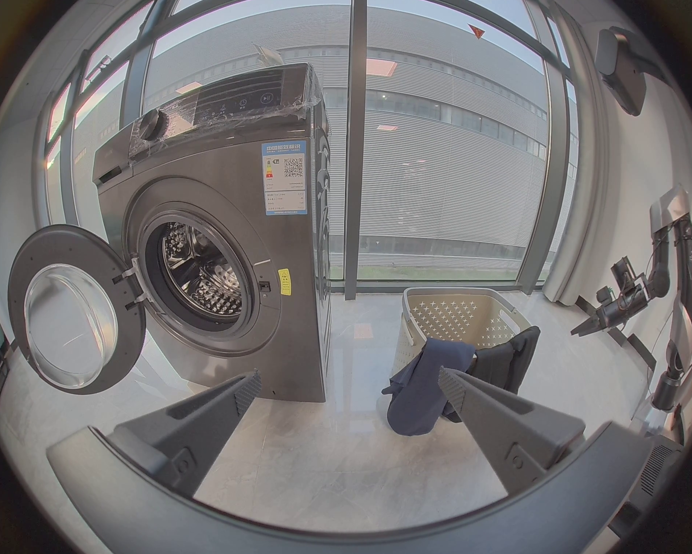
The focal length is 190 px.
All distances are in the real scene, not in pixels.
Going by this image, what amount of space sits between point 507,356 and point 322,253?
528 millimetres

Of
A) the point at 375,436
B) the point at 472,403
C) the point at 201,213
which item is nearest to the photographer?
the point at 472,403

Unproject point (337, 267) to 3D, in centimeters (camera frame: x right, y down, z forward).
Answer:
(-5.6, -5.9, 117.5)

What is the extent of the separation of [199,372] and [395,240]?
1162 mm

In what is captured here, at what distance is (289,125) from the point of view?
216 mm

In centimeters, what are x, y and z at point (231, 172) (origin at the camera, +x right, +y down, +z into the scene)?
(-17.7, -16.2, 24.4)

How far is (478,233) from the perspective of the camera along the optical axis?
1.127 meters

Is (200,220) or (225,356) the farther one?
(225,356)

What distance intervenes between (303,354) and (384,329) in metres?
0.569

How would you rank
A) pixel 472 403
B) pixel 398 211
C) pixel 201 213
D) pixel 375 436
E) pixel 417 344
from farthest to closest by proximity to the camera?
pixel 398 211 → pixel 375 436 → pixel 417 344 → pixel 201 213 → pixel 472 403

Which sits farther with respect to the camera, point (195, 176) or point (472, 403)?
point (195, 176)

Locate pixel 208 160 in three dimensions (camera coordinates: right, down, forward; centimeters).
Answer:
(-21.7, -18.5, 23.0)

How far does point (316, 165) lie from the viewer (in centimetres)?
27.2

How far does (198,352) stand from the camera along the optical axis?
44.8 centimetres

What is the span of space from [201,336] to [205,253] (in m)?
0.350

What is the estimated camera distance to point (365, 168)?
940 mm

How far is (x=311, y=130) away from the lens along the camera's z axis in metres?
0.230

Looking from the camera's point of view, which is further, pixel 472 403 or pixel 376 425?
pixel 376 425

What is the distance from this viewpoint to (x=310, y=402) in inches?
22.46

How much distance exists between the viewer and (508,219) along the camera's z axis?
42.46 inches

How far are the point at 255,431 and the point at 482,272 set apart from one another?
1652 millimetres

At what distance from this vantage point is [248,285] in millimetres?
346

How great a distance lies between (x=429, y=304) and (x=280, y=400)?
1.999 ft
